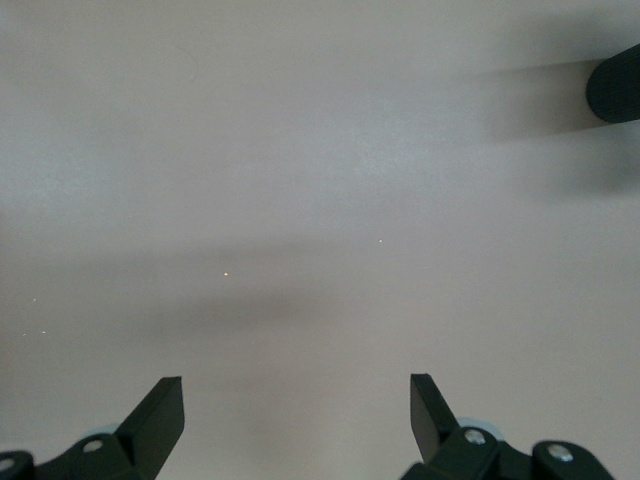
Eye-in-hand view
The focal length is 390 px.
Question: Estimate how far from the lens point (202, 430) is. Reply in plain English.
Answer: Depth: 64.2 centimetres.

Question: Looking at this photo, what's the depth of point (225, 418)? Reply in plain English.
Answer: Roughly 63.9 centimetres from the viewpoint.

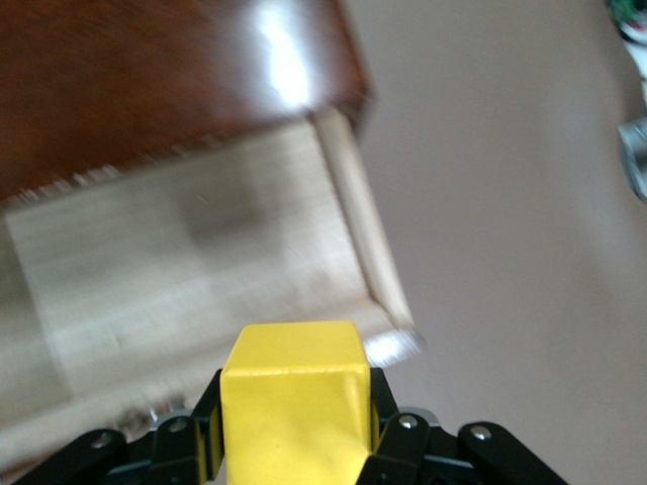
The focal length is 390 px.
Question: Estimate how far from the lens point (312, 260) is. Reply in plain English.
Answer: Depth: 28.8 centimetres.

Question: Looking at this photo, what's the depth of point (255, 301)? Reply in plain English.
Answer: Roughly 28.6 centimetres from the viewpoint.

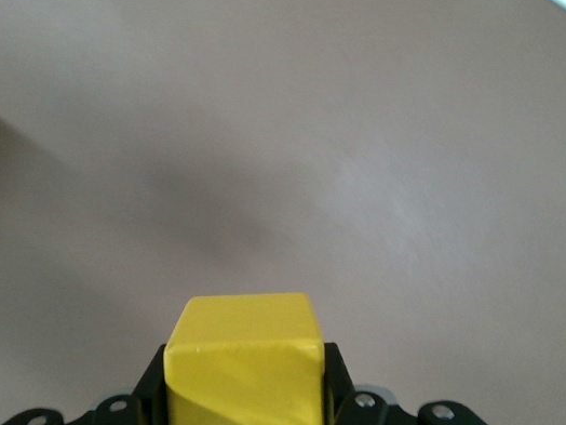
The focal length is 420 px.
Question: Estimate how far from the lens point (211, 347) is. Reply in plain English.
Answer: Depth: 12.9 centimetres.

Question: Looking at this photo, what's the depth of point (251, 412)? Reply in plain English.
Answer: Roughly 13.1 centimetres from the viewpoint.

